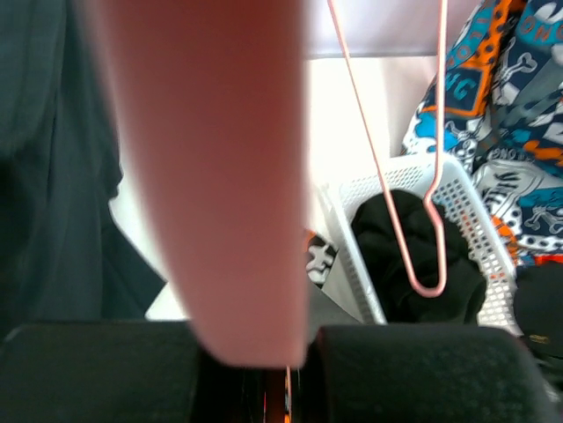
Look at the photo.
**Where in the image do you see the basket, and how far from the camera (in m)?**
(475, 229), 0.572 metres

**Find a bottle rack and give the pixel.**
Bottle rack not found.

